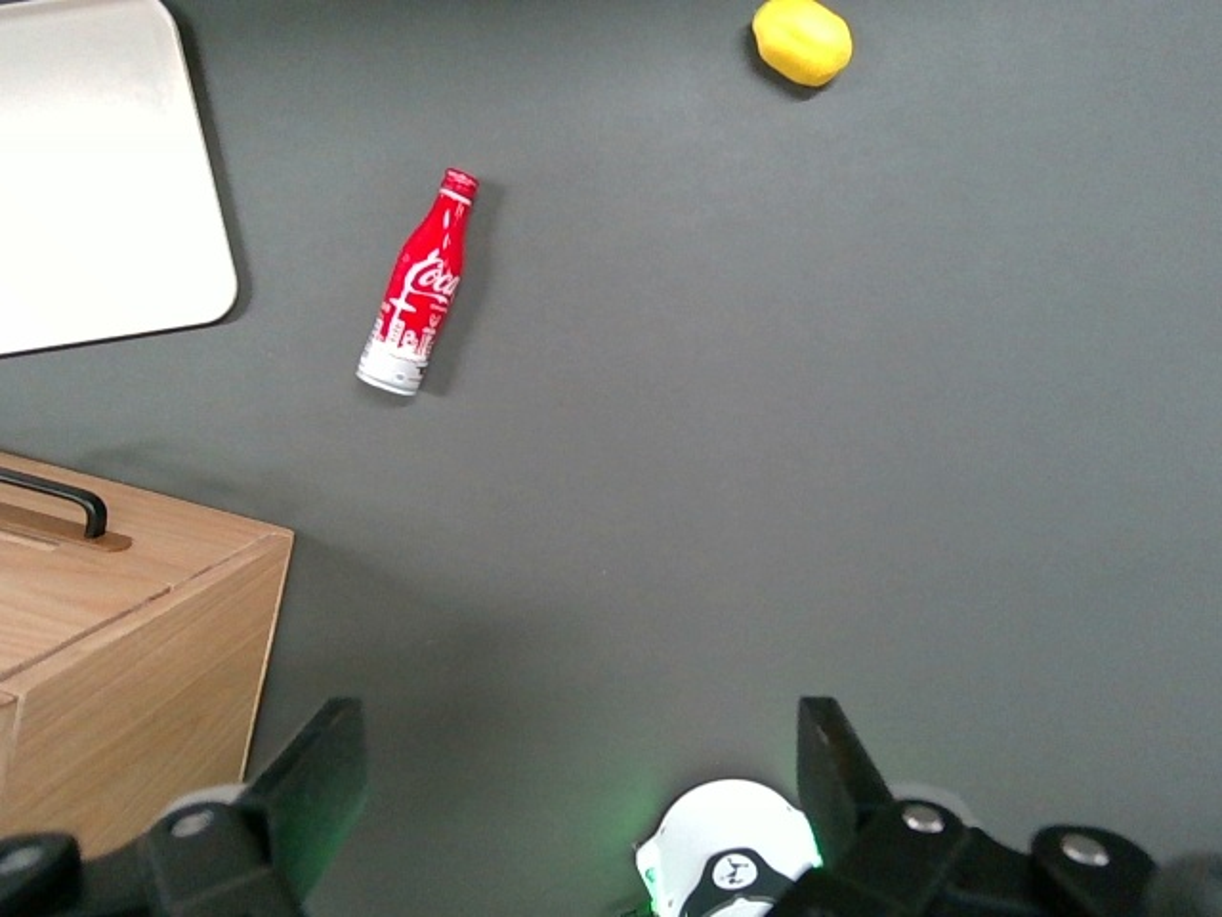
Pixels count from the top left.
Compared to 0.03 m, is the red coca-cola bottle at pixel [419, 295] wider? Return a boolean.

true

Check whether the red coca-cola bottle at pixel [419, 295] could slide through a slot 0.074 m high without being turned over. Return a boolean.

true

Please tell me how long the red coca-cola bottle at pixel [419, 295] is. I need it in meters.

0.187 m

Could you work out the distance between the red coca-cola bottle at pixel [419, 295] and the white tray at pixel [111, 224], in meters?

0.282 m

